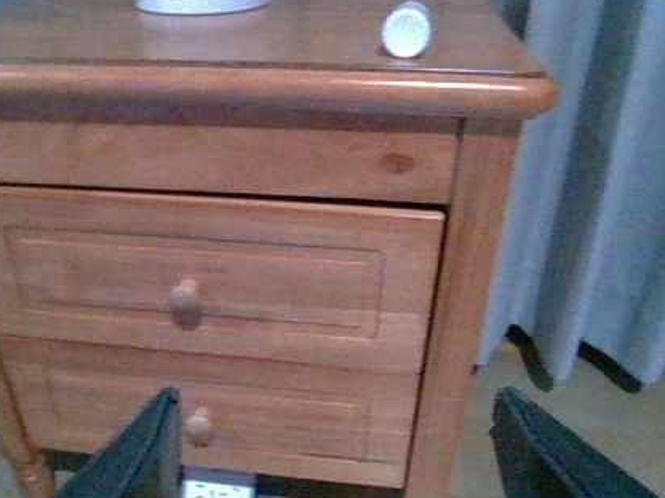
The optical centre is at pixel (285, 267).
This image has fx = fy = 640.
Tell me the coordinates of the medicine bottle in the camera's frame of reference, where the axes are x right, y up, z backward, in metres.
(0.081, 0.157, -0.416)
